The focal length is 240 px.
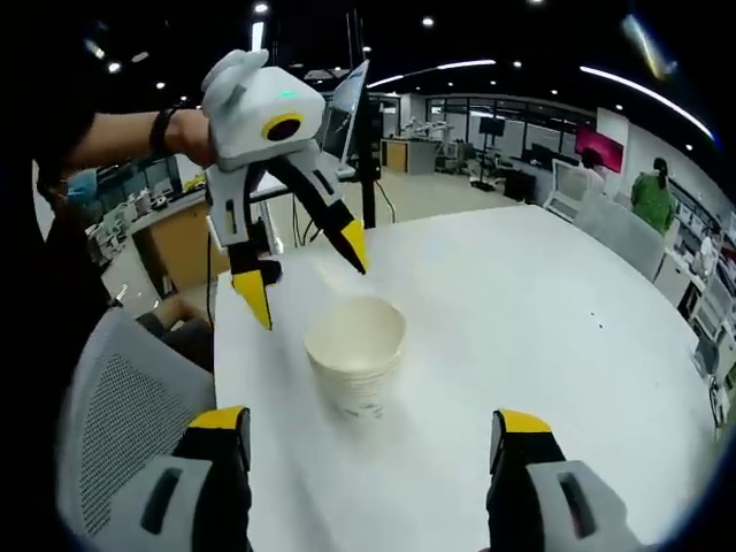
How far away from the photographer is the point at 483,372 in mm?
259

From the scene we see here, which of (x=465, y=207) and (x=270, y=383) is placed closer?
(x=270, y=383)

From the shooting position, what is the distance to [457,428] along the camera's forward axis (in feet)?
0.68

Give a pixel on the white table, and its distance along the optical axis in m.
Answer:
[542,311], 0.336 m

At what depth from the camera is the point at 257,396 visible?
0.790ft

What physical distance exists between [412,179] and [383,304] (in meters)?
4.09

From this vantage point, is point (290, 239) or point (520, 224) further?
point (290, 239)

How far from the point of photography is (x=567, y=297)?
0.36 meters

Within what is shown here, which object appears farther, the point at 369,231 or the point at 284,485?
the point at 369,231

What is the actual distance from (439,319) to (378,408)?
17.6cm

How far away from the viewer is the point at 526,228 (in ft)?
2.00

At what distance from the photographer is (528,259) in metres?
0.47

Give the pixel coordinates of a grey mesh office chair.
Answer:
(108,401)

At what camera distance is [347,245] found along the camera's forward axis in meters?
0.20

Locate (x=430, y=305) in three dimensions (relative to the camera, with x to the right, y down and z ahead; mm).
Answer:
(94, 19, 356)

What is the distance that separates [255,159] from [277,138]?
1.16 inches

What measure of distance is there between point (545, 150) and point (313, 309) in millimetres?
4329

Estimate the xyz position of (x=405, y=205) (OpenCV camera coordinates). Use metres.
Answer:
(0.428, -1.007, 2.635)

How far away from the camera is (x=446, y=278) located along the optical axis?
0.41m
